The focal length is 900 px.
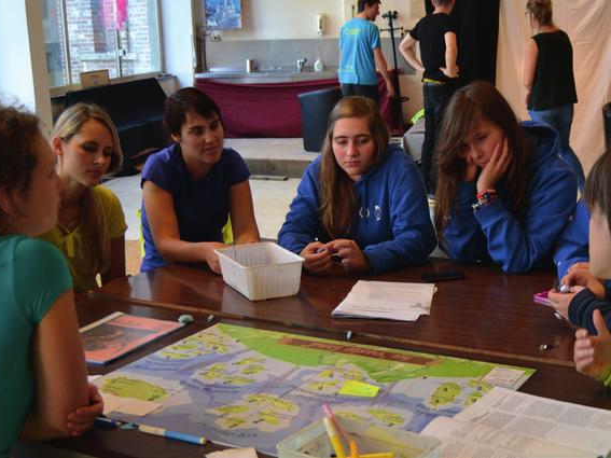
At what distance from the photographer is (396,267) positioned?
8.44 ft

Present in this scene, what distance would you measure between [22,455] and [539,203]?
1.59 m

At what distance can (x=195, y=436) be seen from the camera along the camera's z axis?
4.94ft

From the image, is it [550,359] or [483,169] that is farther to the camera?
[483,169]

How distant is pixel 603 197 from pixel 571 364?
0.62 metres

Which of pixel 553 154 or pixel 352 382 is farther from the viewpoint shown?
pixel 553 154

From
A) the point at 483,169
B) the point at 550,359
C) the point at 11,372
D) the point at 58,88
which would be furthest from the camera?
the point at 58,88

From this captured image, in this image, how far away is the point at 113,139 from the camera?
2741 millimetres

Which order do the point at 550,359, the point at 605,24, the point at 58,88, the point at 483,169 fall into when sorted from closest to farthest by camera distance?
the point at 550,359, the point at 483,169, the point at 605,24, the point at 58,88

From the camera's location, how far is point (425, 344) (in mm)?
1919

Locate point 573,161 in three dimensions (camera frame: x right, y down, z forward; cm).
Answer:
(136, -34, 447)

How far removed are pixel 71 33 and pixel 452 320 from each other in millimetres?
7149

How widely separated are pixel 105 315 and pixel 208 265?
1.68ft

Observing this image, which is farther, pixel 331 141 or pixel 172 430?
pixel 331 141

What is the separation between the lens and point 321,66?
31.7ft

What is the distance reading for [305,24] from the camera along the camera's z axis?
32.3 ft

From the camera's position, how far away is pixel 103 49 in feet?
29.7

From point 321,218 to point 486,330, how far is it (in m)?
0.98

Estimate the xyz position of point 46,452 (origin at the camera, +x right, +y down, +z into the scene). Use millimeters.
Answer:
(-436, 378, 1555)

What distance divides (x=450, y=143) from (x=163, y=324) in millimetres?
1044

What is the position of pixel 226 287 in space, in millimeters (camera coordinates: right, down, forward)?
(-211, 157, 2441)

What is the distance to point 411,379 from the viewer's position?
1.70 meters

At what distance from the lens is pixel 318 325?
6.78ft
